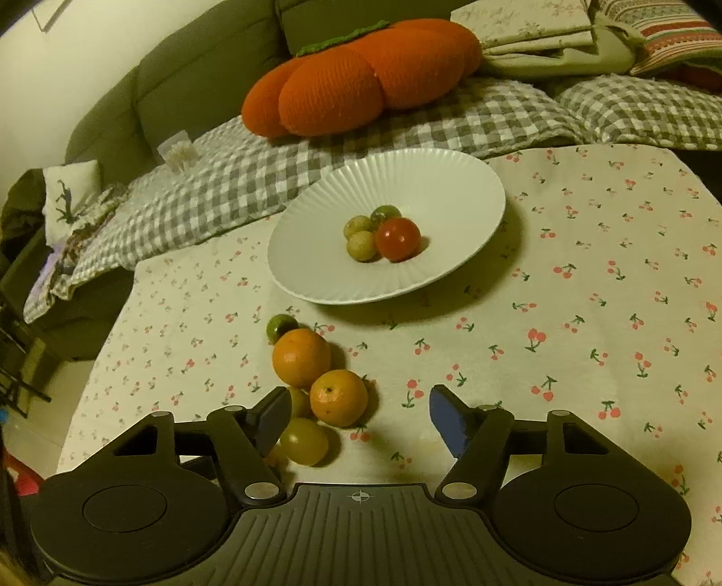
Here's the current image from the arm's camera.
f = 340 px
Estimate the camera's range to the spot at pixel (350,82). Answer in millimetres. Number only.
Answer:
306
Guess how far the spot at pixel (513,325) is from the lens. Answer in millimetres. Number only.
Answer:
206
Is the spot at pixel (390,240) farther from the camera than the spot at pixel (306,193)? Write 1 for yes and 0 for no.
Answer:
0
Does the camera see the spot at pixel (613,109) from a shorter distance than the spot at pixel (510,384)? Write 1 for yes and 0 for no.
Answer:
0
Please give distance of the spot at pixel (613,109) from the spot at pixel (306,193). Answer in millimetres. Number only.
Answer:
389
